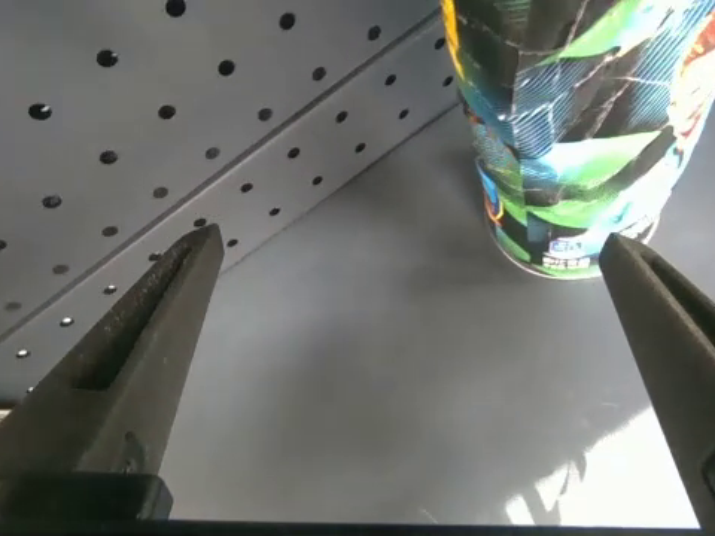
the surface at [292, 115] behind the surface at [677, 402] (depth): 99 mm.
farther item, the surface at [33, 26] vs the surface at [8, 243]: The surface at [8, 243].
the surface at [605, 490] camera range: 165 mm.
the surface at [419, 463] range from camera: 187 mm.
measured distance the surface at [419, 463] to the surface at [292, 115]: 145 mm.
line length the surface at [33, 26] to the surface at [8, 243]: 80 mm.
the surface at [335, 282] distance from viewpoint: 231 mm.
